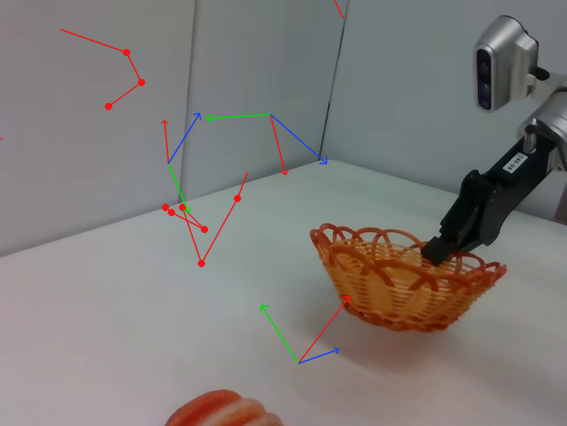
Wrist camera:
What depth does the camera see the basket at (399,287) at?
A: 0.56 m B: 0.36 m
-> B: 0.36 m
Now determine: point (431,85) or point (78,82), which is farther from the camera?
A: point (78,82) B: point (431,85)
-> B: point (431,85)
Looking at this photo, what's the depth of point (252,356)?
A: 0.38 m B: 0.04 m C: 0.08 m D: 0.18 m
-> A: 0.38 m
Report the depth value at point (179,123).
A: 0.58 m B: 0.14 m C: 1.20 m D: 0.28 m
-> A: 0.58 m
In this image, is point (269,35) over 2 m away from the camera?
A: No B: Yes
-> A: No
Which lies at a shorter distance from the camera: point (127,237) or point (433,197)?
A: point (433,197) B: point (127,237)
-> B: point (127,237)
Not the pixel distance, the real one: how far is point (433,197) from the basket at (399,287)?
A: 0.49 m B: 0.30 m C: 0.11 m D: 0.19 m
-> A: 0.49 m
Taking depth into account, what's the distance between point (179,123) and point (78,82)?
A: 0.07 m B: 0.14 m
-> B: 0.14 m
